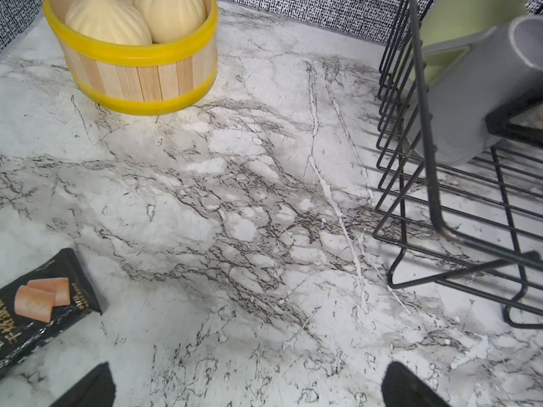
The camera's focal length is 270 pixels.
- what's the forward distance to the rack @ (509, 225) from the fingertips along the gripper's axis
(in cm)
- 17.0 cm
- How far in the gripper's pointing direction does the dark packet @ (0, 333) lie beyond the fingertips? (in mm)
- 57 mm
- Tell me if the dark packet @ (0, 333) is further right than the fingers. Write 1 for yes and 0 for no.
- 0
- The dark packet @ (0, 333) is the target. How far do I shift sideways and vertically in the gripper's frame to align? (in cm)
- 14.8 cm to the left, then 4.3 cm down
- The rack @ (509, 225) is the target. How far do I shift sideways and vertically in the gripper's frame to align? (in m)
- 0.256 m to the right, then 0.032 m down
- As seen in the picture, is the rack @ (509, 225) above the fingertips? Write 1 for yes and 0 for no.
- 1
